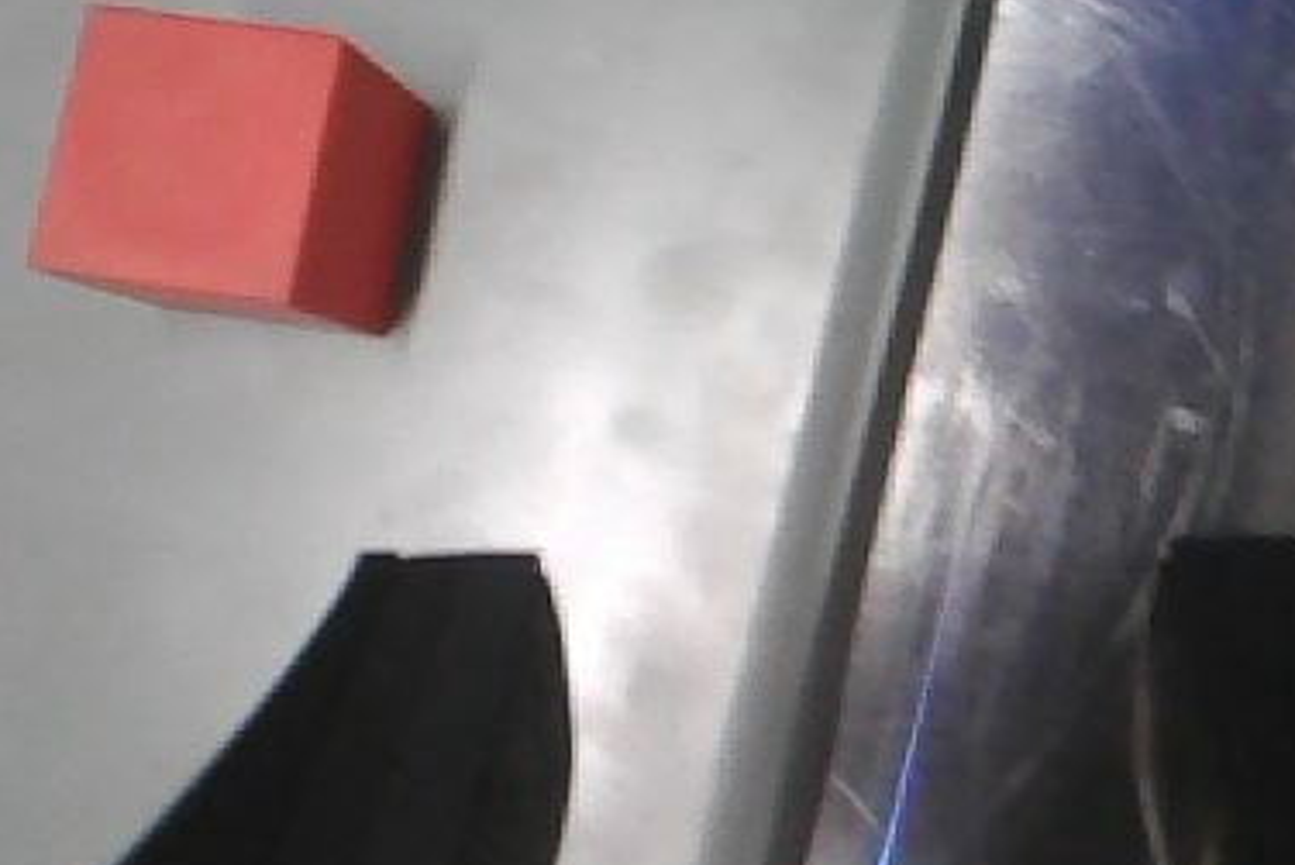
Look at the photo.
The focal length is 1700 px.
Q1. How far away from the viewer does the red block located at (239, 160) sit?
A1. About 218 mm.

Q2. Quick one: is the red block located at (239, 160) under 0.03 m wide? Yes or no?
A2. No.

